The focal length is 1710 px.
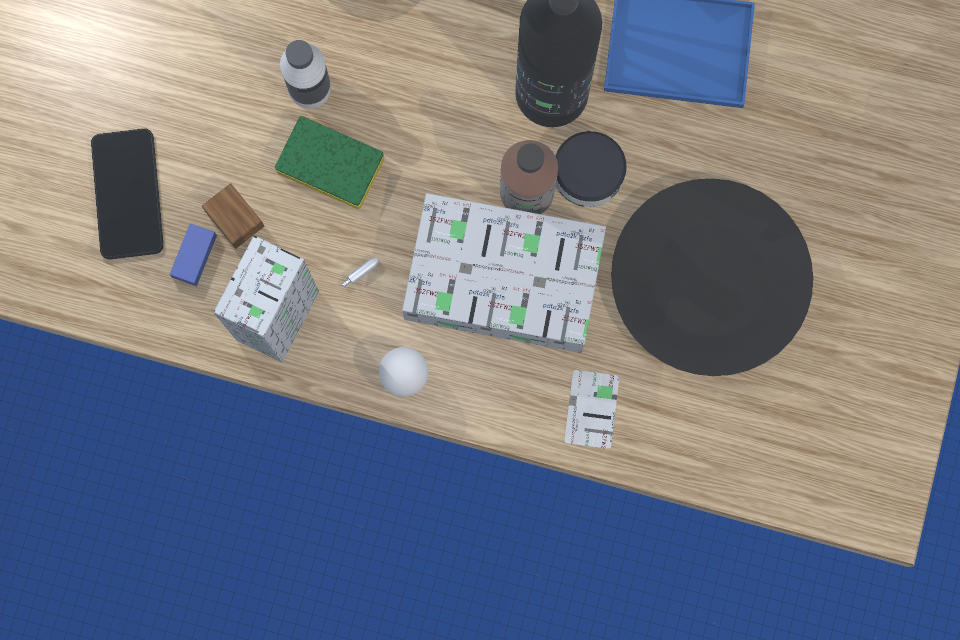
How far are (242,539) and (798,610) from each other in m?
0.84

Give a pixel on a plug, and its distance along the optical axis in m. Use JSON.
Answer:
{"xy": [361, 271], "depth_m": 1.987}

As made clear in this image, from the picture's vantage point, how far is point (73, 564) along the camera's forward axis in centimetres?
257.1

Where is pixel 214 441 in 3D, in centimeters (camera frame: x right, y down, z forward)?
(-40.5, 18.6, 260.5)

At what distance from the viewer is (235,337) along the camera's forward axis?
1955mm

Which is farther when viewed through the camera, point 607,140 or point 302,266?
point 607,140

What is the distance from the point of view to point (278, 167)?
1997 mm

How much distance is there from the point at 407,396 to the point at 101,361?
0.82 meters

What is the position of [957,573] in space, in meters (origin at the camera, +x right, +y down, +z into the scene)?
(0.719, 0.382, 2.567)

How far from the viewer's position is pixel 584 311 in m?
1.93

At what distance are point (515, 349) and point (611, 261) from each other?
0.505 feet

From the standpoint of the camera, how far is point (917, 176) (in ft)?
6.62

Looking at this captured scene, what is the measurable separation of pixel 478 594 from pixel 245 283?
2.970 ft

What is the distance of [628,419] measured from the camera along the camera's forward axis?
77.43 inches

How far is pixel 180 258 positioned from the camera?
1983mm

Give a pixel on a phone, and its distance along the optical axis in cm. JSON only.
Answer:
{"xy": [127, 194], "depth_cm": 200.8}

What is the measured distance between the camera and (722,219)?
2.00 m

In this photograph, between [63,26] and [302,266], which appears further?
[63,26]

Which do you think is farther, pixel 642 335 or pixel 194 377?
pixel 194 377
